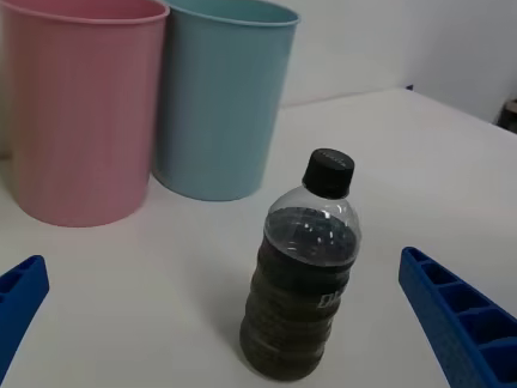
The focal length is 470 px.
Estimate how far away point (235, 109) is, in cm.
52.0
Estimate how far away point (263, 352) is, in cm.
35.5
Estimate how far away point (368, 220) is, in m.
0.58
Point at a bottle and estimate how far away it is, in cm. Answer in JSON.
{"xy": [302, 285], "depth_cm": 31.9}
